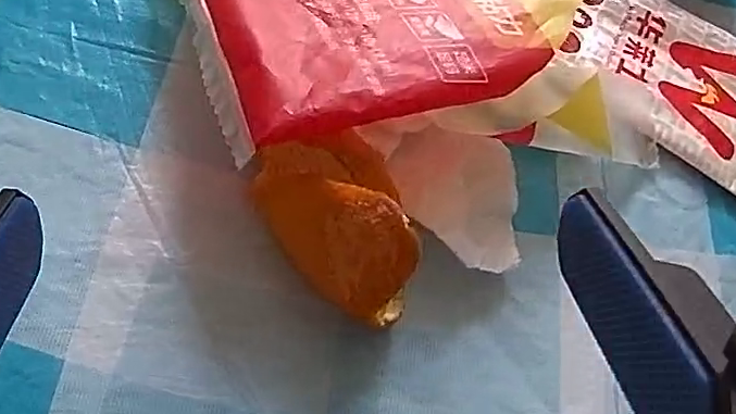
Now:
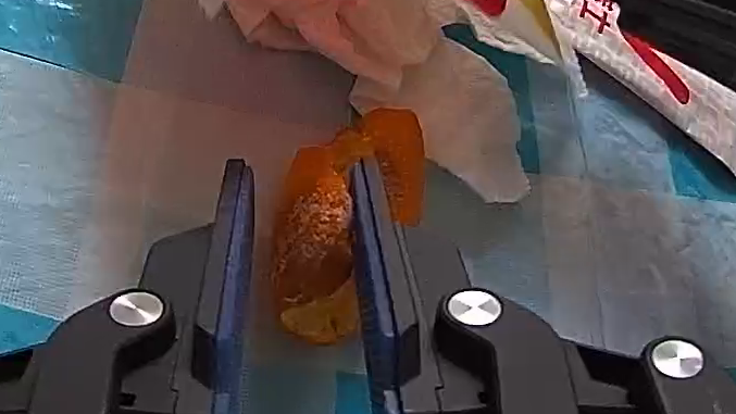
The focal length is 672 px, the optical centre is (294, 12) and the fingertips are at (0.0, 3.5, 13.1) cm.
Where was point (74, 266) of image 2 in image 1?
[78, 311]
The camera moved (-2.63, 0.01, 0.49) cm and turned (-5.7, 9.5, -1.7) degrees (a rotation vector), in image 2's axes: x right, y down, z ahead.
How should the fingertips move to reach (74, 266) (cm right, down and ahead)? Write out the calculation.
In image 1: (78, 311)
Lens distortion: noticeable, but triangulation still works here
Corrected for the turn = (78, 311) rotated by (5.7, -9.5, 1.7) degrees = (-50, 243)
Shift in x = -50 − 74 = -124 px
Pixels from centre = -50 − 294 = -344 px
Depth = (focal length × move right − pixels from centre × move ahead) / shift = (672 × (-2.63) − (-344) × 0.49) / (-124) = (-1767.36 − (-168.56)) / (-124) = -1598.8 / (-124) = 12.9 cm
Right of the camera ≈ -4.6 cm
Down from the camera ≈ 5.4 cm
From the fingertips = (right, down, depth) − fingertips = (-4.6, 5.4, 12.9) − (0.0, 3.5, 13.1) = (-4.6, 1.9, -0.2) cm
Between the fingers? no
